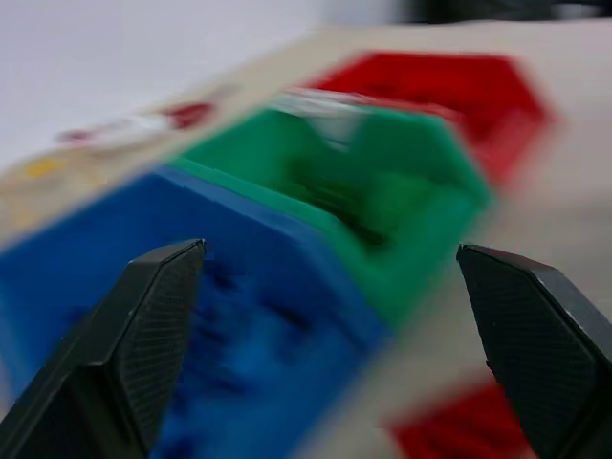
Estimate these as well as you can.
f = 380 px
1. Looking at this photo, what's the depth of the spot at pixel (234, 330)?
Close to 206 millimeters.
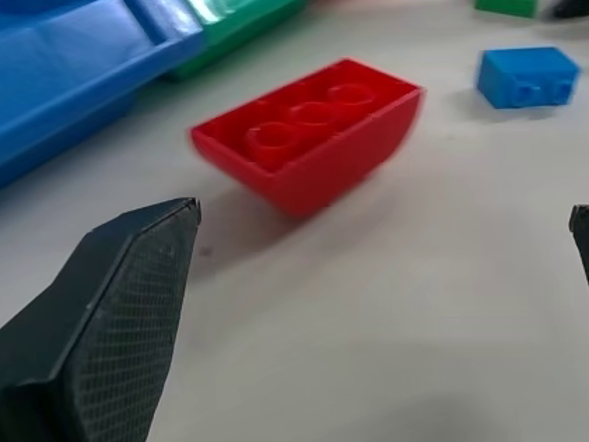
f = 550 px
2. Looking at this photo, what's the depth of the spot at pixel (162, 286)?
Close to 86 millimeters.
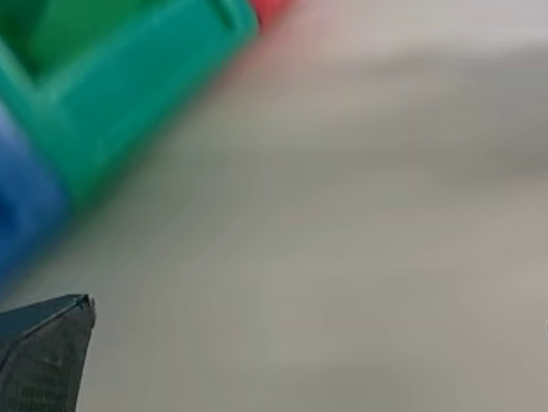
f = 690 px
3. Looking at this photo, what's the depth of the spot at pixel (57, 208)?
Close to 176 millimeters.
